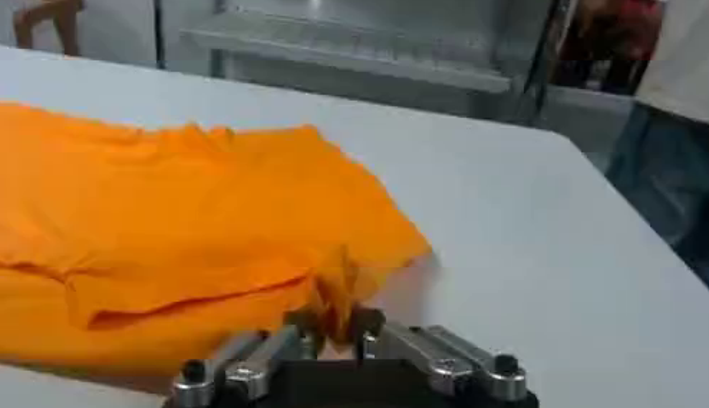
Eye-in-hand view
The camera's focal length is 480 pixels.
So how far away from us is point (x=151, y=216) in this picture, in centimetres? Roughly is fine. ~37cm.
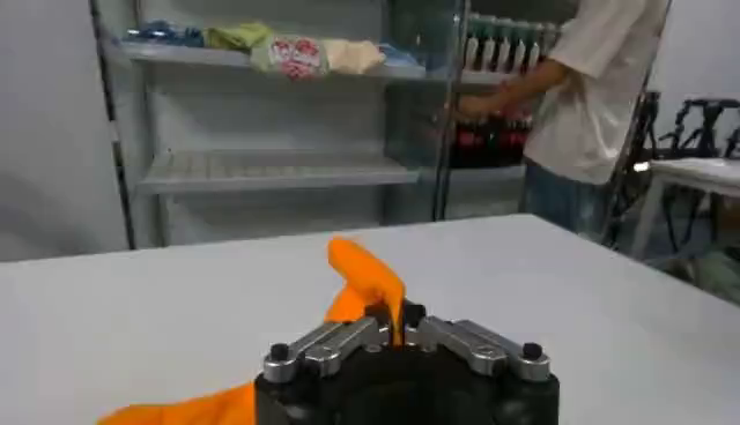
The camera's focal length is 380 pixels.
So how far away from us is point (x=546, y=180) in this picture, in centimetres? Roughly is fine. ~122cm.
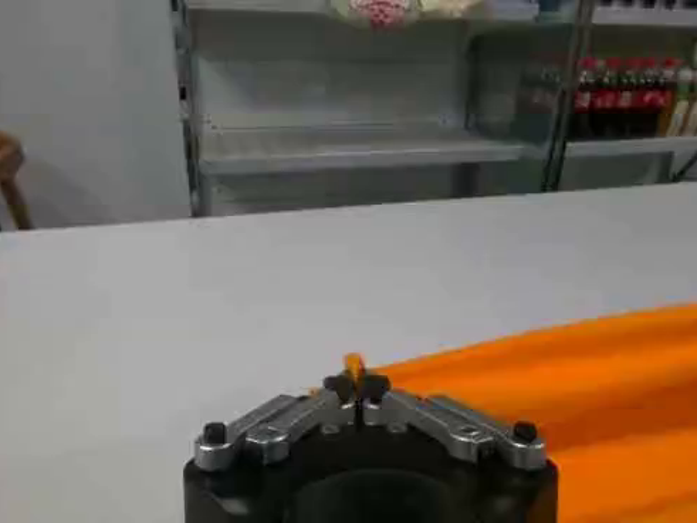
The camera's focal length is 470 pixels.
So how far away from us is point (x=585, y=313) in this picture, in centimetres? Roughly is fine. ~37cm.
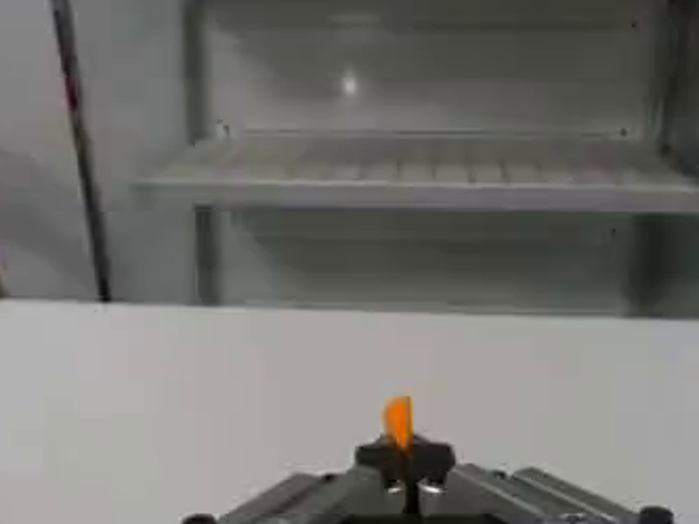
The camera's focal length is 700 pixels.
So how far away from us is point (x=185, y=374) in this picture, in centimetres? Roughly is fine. ~40cm.
